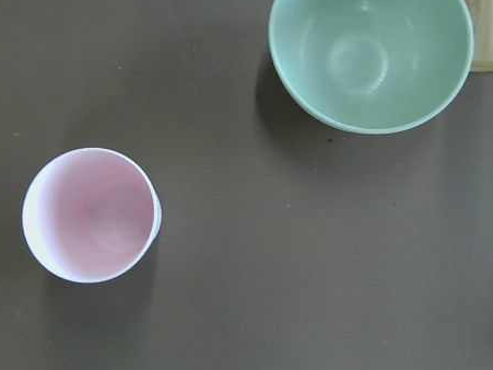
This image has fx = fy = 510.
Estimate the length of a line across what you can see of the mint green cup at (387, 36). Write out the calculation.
Actual size ≈ 13.4 cm
Edge pixels: (269, 36), (472, 36)
Apparent size = 472 - 269 = 203 px
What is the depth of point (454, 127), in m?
0.381
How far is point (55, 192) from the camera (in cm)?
31.8
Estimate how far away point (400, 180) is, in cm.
37.5
